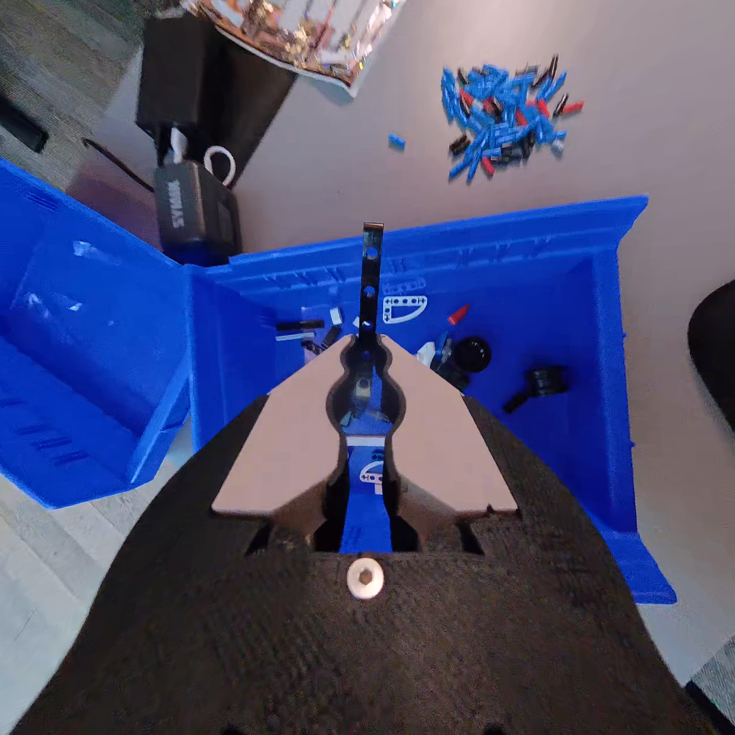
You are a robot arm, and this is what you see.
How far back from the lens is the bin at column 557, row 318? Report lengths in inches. 10.3 inches
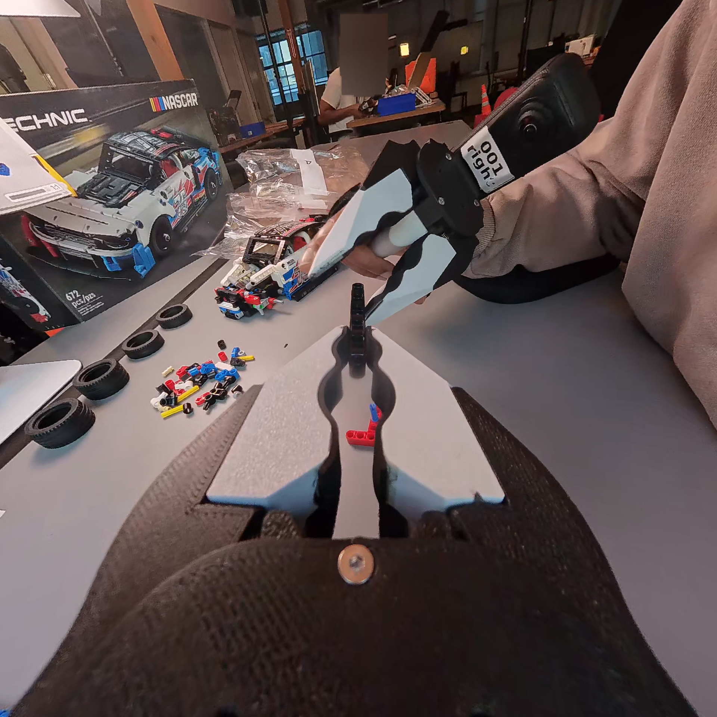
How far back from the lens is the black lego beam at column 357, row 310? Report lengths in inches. 6.6 inches
